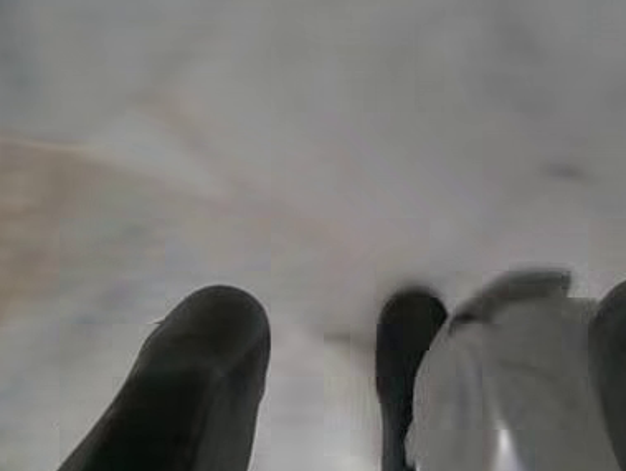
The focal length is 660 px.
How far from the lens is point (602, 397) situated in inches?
3.72

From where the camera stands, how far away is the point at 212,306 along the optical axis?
98 millimetres

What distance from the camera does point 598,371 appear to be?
0.096 meters

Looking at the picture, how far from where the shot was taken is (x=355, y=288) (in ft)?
1.903

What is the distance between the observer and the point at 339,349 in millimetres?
578

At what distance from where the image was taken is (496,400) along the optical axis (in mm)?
235

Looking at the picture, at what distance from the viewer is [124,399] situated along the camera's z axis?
0.235ft

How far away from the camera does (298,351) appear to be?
583 mm

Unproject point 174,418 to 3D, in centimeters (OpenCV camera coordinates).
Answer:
(-1.4, 1.9, 6.8)

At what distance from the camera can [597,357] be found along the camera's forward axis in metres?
0.097
